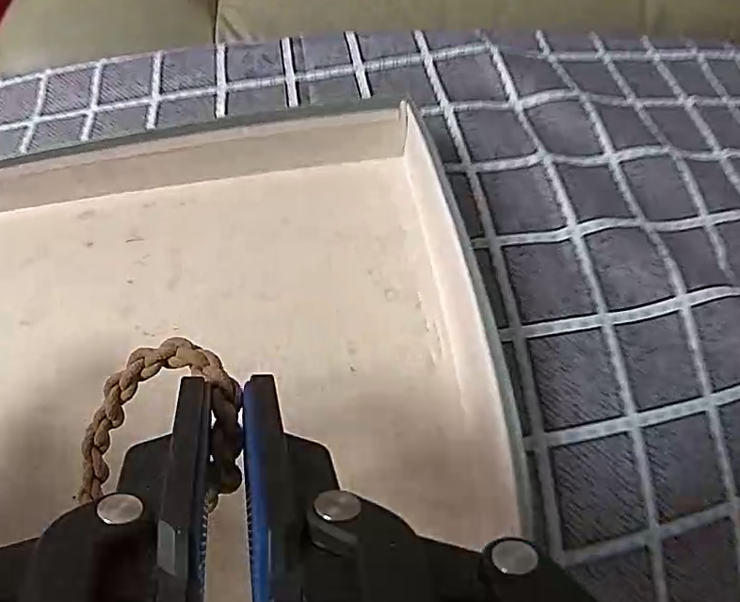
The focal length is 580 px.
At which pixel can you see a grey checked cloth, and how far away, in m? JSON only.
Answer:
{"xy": [708, 268], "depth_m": 0.234}

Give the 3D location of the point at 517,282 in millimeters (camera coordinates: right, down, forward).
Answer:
(60, -7, 231)

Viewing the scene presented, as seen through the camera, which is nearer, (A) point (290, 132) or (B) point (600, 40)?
(A) point (290, 132)

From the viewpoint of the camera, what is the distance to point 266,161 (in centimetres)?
25.2

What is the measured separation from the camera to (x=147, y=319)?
21.6cm

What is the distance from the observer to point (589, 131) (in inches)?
10.91

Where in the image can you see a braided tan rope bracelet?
[134, 373]

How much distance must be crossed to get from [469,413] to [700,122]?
229 mm

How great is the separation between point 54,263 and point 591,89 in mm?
296

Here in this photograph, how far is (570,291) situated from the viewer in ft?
0.75

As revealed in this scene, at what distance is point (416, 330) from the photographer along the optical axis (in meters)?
0.22

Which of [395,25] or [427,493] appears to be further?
[395,25]

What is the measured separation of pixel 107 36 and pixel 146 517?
521 mm

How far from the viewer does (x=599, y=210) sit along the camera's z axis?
0.25 m

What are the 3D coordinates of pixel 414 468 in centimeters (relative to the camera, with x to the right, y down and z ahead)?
(1.7, 5.6, 19.1)

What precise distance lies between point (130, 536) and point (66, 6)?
1.949 ft

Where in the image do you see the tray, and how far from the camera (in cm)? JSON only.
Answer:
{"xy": [435, 211], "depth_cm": 22.5}

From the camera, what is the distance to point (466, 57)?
0.999 ft

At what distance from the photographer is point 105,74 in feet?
1.00

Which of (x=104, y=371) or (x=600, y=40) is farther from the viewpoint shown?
(x=600, y=40)
